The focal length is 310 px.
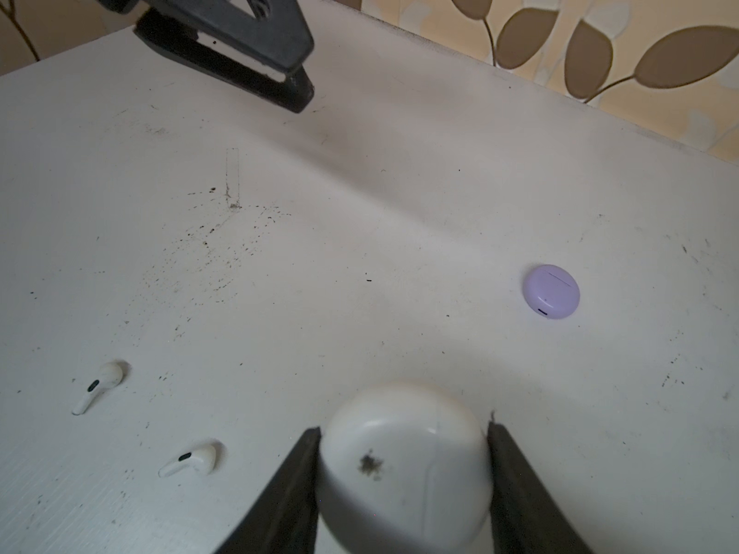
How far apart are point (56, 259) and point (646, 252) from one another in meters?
0.565

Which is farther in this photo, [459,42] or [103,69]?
[459,42]

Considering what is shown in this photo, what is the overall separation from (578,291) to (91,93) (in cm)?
57.4

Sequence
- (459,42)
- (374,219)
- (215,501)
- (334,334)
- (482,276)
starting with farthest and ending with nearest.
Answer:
(459,42), (374,219), (482,276), (334,334), (215,501)

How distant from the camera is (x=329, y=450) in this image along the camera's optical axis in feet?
0.273

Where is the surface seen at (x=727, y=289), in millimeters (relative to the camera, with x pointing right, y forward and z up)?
(380, 291, -13)

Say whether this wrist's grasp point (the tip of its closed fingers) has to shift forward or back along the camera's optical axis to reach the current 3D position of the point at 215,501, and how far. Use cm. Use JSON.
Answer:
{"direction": "forward", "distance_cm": 11.3}

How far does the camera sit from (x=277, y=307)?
0.890ft

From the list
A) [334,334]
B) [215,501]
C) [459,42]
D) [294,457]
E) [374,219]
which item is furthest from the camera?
[459,42]

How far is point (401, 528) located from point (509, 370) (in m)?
0.205

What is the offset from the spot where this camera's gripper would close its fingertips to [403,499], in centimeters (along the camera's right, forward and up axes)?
(-0.1, -1.9, -0.3)

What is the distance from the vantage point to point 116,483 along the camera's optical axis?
213 mm

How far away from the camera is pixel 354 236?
30.9 centimetres

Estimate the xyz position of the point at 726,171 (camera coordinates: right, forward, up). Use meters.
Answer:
(0.511, 0.387, 0.142)

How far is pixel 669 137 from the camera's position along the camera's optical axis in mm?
441

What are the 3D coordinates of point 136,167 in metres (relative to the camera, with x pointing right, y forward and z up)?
(-0.235, 0.343, 0.105)

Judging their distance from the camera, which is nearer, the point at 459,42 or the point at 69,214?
the point at 69,214

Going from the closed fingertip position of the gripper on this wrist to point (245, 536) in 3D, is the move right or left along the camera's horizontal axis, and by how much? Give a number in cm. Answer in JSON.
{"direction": "left", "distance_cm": 3.2}

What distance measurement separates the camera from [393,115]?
409mm

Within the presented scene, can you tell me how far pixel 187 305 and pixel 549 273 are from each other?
31.3 centimetres

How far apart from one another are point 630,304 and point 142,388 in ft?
1.377

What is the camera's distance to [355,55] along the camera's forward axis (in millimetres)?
477

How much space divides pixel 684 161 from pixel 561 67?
226 mm

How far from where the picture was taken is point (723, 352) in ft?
0.844

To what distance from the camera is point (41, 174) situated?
33.3cm

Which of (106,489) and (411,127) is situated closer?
(106,489)

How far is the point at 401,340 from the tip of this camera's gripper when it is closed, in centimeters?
16.5
